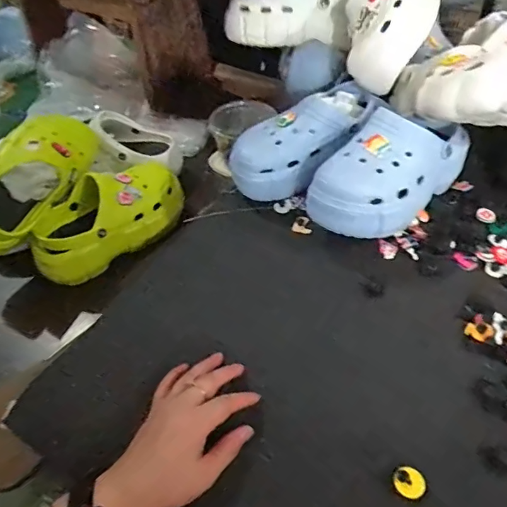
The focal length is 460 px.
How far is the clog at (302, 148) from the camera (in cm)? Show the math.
Edge pixels: (233, 182), (379, 103)
Physical size ≈ 23.3 cm
Size in the image = √((379 − 233)² + (182 − 103)²) = 166 px
Distance from the camera = focal length × physical size / size in the image = 460 × 23.3 / 166 = 64.6 cm
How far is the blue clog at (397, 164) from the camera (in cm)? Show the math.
Edge pixels: (458, 125), (347, 236)
Physical size ≈ 20.6 cm
Size in the image = √((458 − 347)² + (236 − 125)²) = 157 px
Distance from the camera = focal length × physical size / size in the image = 460 × 20.6 / 157 = 60.4 cm
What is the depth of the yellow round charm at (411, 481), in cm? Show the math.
Edge pixels: (392, 484), (427, 484)
Physical size ≈ 3.1 cm
Size in the image = 427 − 392 = 35 px
Distance from the camera = focal length × physical size / size in the image = 460 × 3.1 / 35 = 40.7 cm
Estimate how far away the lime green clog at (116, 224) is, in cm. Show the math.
Edge pixels: (34, 264), (177, 176)
Physical size ≈ 26.7 cm
Size in the image = √((177 − 34)² + (264 − 176)²) = 168 px
Distance from the camera = focal length × physical size / size in the image = 460 × 26.7 / 168 = 73.1 cm
